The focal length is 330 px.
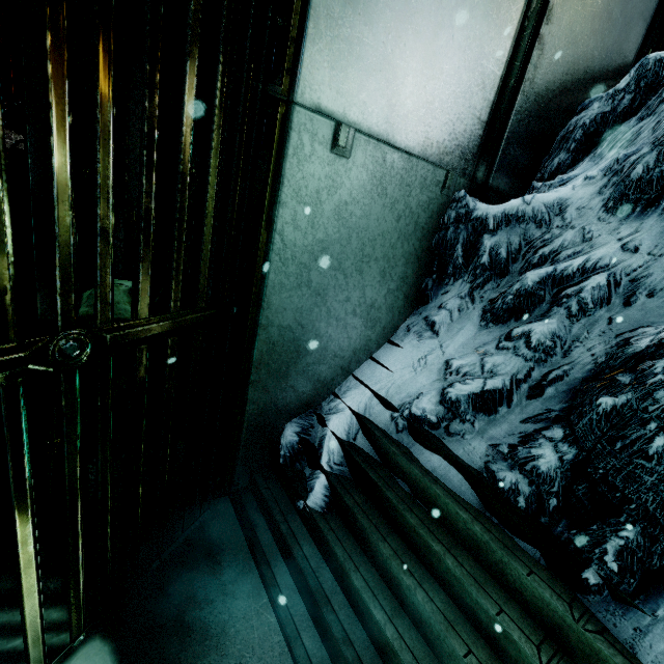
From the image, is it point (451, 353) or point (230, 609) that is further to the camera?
point (451, 353)

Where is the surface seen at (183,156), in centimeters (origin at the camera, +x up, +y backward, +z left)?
(65, -123, 55)

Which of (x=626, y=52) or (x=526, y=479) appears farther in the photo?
(x=626, y=52)

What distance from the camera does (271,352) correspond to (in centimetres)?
222

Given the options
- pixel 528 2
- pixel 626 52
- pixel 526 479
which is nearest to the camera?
pixel 526 479

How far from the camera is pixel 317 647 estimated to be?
1.68 meters

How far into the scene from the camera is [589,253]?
6.28ft

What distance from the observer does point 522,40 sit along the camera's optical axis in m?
2.37

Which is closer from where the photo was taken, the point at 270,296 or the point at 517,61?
the point at 270,296

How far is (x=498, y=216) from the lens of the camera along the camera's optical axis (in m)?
2.34

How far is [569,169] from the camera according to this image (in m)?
2.72

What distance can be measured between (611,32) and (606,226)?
2.31 meters

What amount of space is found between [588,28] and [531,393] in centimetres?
307

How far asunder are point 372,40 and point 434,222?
3.95 feet

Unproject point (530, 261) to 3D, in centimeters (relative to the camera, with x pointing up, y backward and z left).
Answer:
(46, -216, -129)

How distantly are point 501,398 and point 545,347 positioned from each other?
1.22ft

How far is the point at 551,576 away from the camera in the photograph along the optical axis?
1485 mm

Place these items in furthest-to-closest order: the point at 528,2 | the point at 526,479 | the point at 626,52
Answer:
the point at 626,52 > the point at 528,2 > the point at 526,479

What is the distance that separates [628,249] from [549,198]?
2.20 feet

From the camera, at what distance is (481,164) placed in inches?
103

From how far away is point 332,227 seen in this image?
2.12 m

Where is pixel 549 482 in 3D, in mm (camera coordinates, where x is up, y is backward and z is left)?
(-706, -1552, -1016)

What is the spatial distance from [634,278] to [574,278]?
0.86 feet
